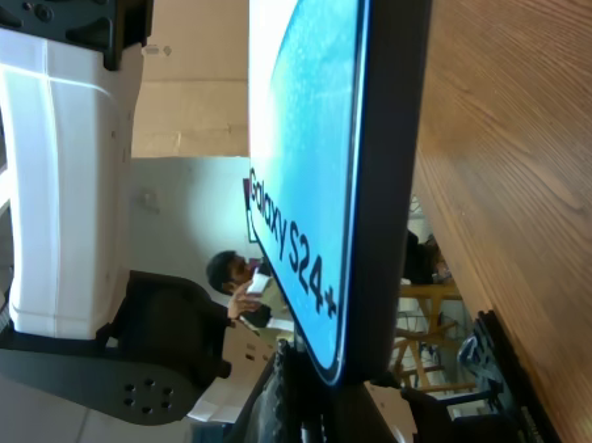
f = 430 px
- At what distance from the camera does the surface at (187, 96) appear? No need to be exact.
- Somewhere near 78 centimetres.
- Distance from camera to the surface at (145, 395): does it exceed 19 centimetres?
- Yes.
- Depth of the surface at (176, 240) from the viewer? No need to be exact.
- I'd say 411 centimetres.
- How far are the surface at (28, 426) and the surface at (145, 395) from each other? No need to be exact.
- Approximately 402 centimetres.
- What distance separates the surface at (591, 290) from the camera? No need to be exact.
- Its depth is about 34 centimetres.
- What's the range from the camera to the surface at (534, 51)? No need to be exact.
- The surface at (534, 51) sits about 41 centimetres away.
